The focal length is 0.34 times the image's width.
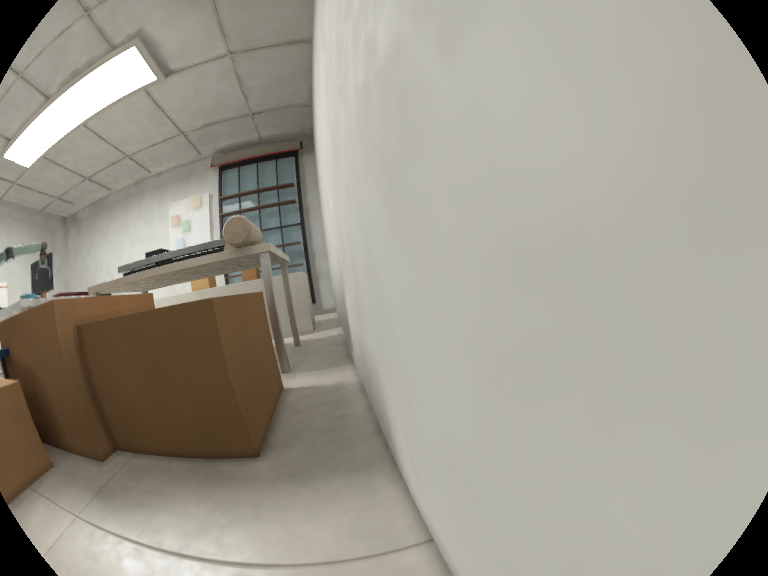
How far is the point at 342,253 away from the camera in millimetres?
1027

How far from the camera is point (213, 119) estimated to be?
109.63 inches

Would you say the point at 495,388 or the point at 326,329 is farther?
the point at 326,329

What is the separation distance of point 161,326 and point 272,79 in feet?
11.37

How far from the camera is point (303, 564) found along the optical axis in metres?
0.27

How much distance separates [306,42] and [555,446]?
343.5cm

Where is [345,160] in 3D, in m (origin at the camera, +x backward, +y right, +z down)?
(-0.566, -0.091, -0.302)

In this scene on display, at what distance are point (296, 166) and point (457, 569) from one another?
4.84 meters

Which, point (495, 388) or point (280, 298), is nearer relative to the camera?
point (495, 388)

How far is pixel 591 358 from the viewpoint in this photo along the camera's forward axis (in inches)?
2.73

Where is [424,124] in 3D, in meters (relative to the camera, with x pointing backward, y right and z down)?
(-0.161, 0.029, -0.117)

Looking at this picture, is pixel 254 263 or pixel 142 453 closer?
pixel 142 453

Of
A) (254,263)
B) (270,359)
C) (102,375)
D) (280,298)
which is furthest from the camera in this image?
(280,298)

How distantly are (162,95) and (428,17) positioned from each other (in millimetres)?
4026

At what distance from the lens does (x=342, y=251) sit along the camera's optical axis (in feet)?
3.32

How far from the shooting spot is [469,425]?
170 mm

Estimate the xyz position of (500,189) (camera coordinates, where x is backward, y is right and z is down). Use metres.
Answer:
(-0.106, 0.053, -0.045)

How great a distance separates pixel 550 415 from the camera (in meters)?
0.09

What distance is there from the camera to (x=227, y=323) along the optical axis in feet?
2.21

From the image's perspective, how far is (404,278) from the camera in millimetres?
276

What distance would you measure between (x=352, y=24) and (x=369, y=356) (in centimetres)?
76.8

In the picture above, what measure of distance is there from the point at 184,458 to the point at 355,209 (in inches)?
37.25

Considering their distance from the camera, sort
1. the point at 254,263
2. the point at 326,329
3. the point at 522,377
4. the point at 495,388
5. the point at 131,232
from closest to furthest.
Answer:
the point at 522,377 → the point at 495,388 → the point at 254,263 → the point at 326,329 → the point at 131,232
